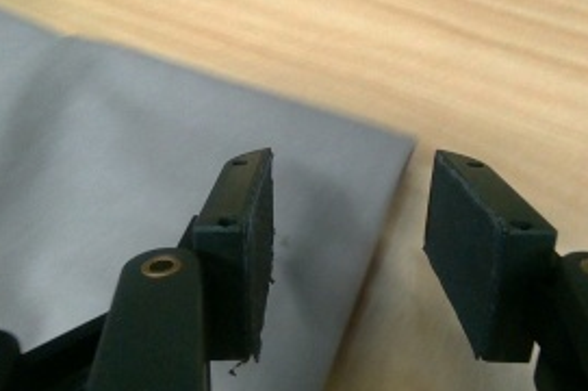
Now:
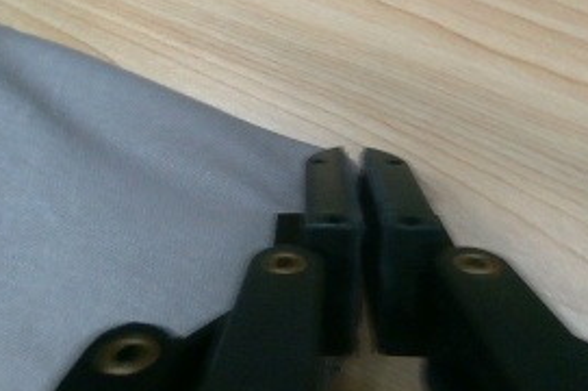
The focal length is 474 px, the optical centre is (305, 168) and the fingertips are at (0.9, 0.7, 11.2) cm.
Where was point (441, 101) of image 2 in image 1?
[445, 80]
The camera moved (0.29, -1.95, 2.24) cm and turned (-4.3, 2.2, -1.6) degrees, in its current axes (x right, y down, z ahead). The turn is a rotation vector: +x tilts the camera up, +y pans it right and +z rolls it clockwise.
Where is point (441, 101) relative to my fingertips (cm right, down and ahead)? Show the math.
Same point in image 1: (445, 80)
Lens distortion: small
Without the rotation = (445, 80) rotated by (4.3, -2.2, 1.6) degrees = (430, 48)
Shift in y = 48 - 101 = -53 px
Pixels from centre = 48 - 168 = -120 px
Depth = (focal length · move down - pixels from centre · move ahead) / shift = (474 · (-1.95) - (-120) · 2.24) / (-53) = (-924.3 - (-268.8)) / (-53) = -655.5 / (-53) = 12.4 cm
Right of the camera = (x - centre x) · depth / focal length = (441 - 305) · 12.4 / 474 = 3.6 cm
Down from the camera = (y - centre y) · depth / focal length = (101 - 168) · 12.4 / 474 = -1.8 cm
Offset = (right, down, depth) - fingertips = (3.6, -1.8, 12.4) - (0.9, 0.7, 11.2) = (2.7, -2.5, 1.2) cm
If I closed now, would that point be between the fingertips? no
